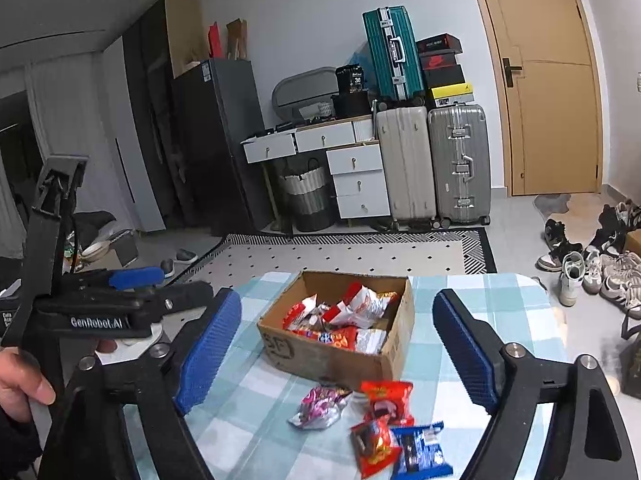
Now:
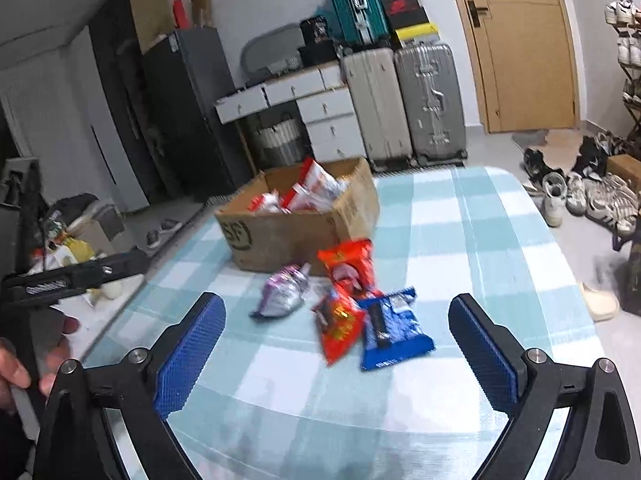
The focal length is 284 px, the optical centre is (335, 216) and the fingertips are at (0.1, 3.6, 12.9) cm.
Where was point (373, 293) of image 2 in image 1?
[405, 419]
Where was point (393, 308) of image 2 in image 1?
[424, 441]
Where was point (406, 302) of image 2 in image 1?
[435, 434]
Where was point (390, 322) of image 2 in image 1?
[420, 452]
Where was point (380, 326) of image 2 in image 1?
[410, 453]
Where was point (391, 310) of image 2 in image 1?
[422, 442]
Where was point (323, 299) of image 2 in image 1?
[362, 424]
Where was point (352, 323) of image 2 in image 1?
[388, 453]
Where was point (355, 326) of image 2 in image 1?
[390, 455]
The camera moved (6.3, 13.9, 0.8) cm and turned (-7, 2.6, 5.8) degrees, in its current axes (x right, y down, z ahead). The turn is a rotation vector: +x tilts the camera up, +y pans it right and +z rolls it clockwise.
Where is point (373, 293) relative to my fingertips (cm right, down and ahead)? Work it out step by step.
Match in image 1: (405, 419)
Lens distortion: too large to triangulate
Depth by eye ≈ 34.3 cm
Right of the camera ≈ 4.7 cm
Down from the camera ≈ 9.6 cm
From the fingertips = (right, down, depth) − fingertips = (4.7, 9.6, 34.3) − (0.1, 3.6, 12.9) = (4.6, 6.0, 21.4) cm
Between the fingers? no
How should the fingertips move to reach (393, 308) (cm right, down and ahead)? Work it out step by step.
Match in image 1: (424, 441)
Lens distortion: too large to triangulate
Depth by eye ≈ 29.7 cm
Right of the camera ≈ 6.4 cm
Down from the camera ≈ 10.2 cm
From the fingertips = (right, down, depth) − fingertips = (6.4, 10.2, 29.7) − (0.1, 3.6, 12.9) = (6.3, 6.6, 16.8) cm
Between the fingers? no
